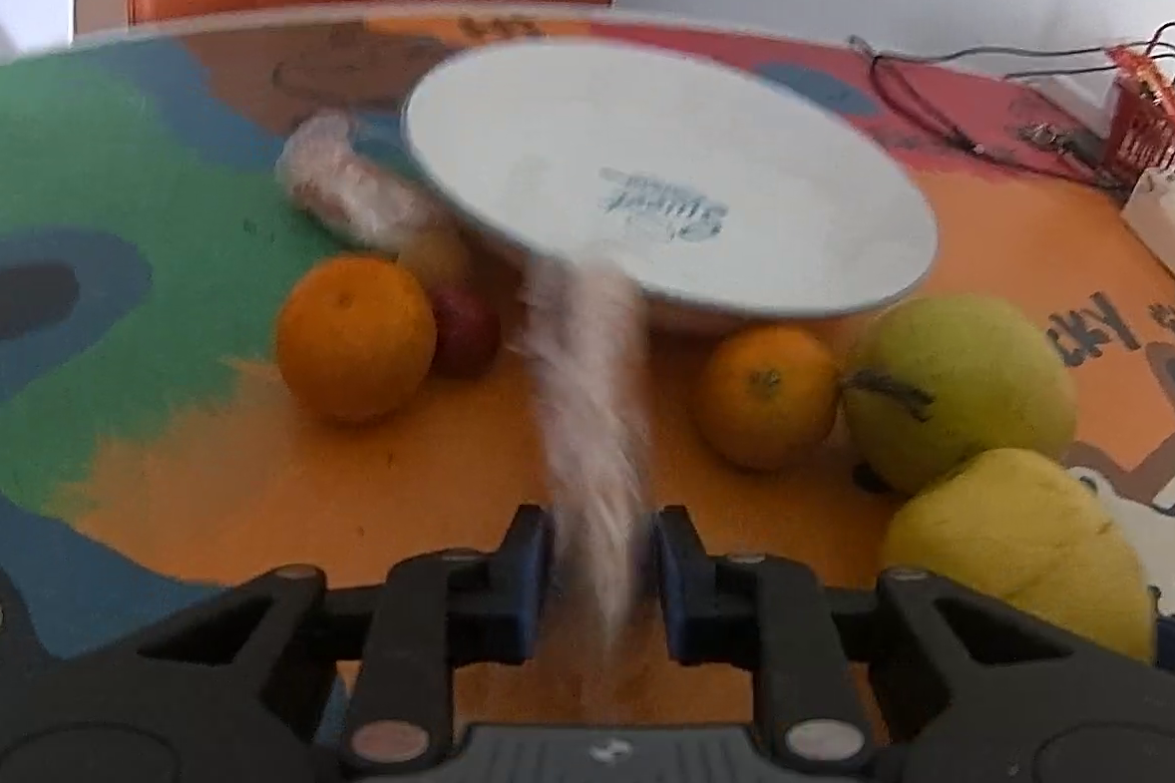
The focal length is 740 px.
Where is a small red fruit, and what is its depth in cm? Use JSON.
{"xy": [466, 329], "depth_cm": 19.9}
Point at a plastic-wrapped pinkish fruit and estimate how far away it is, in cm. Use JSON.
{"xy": [593, 382], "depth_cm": 14.1}
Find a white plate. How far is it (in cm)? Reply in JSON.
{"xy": [668, 193], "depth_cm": 30.3}
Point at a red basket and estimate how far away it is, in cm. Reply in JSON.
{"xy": [1162, 133], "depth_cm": 50.5}
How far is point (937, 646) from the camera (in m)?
0.074
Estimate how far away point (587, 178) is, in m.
0.298
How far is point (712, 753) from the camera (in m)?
0.059
